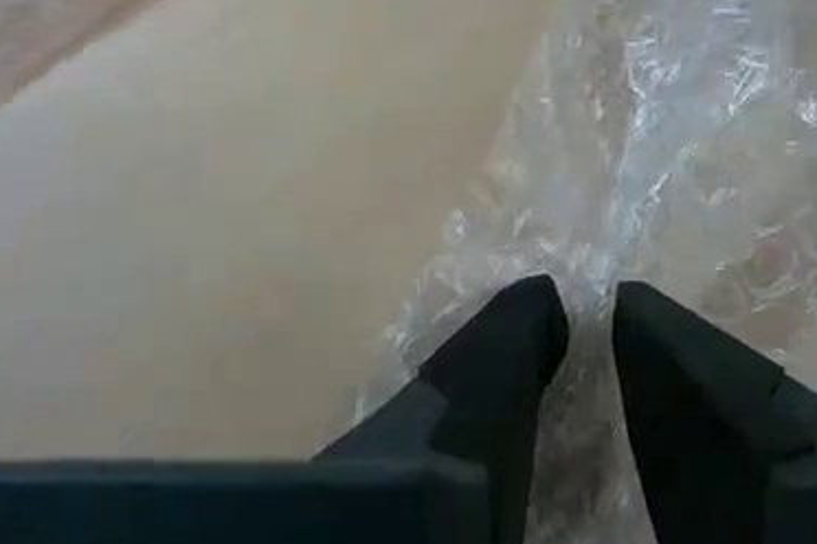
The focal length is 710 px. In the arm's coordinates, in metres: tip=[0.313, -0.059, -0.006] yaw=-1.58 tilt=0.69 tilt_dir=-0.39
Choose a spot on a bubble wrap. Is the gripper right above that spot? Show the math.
Bubble wrap: pixel (598, 235)
Spot straight below the gripper: (576, 312)
Error right in the picture ≈ 0.002 m
Error up in the picture ≈ 0.011 m
Picture right, in the arm's axes = (cos(yaw), sin(yaw)) = (cos(-1.58), sin(-1.58)) = (-0.009, -1.000)
Picture up, in the arm's axes = (-sin(yaw), cos(yaw)) = (1.000, -0.009)
Move = error right · picture right + error up · picture up = 0.002 · (-0.009, -1.000) + 0.011 · (1.000, -0.009) = (0.011, -0.002) m
Target = tip + move = (0.313, -0.059) + (0.011, -0.002) = (0.324, -0.061) m
Distance to move = √(0.011² + (-0.002)²) = 0.011 m
Lined up (within 0.02 m)? 0.011 < 0.02, so yes
